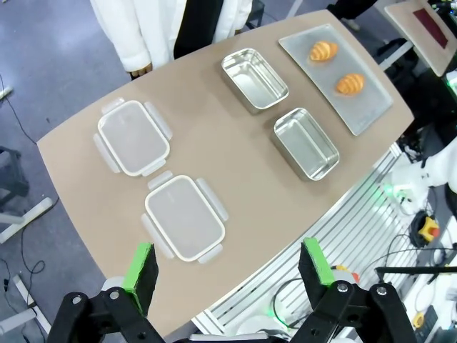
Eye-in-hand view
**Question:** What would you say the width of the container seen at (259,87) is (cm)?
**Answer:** 18.6 cm

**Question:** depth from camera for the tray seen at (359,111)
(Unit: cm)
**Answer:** 78.9 cm

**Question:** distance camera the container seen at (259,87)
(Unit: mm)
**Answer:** 721 mm

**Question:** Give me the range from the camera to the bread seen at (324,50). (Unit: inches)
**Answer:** 30.3 in

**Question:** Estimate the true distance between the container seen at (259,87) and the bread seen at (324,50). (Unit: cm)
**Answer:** 29.4 cm

